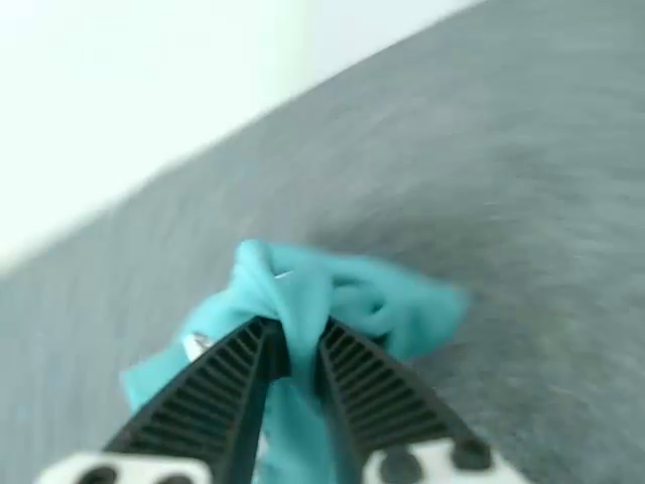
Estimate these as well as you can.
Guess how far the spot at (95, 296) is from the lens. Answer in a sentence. In camera coordinates, the spot at (95, 296) has a depth of 45.9 centimetres.
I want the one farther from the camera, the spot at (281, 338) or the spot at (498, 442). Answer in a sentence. Between the spot at (498, 442) and the spot at (281, 338), the one that lies farther from the camera is the spot at (498, 442).
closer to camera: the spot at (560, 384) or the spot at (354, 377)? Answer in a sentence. Out of the spot at (560, 384) and the spot at (354, 377), closest to the camera is the spot at (354, 377).
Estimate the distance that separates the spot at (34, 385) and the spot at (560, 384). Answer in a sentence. The spot at (34, 385) and the spot at (560, 384) are 45.9 centimetres apart.
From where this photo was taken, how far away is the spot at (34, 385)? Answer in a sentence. The camera is separated from the spot at (34, 385) by 43.8 centimetres.
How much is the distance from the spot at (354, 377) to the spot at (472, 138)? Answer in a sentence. The actual distance between the spot at (354, 377) and the spot at (472, 138) is close to 35.8 centimetres.
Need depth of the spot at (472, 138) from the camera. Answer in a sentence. The spot at (472, 138) lies at roughly 41.1 centimetres from the camera.
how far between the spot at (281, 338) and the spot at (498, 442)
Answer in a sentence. Going straight from the spot at (281, 338) to the spot at (498, 442) covers 25.6 centimetres.
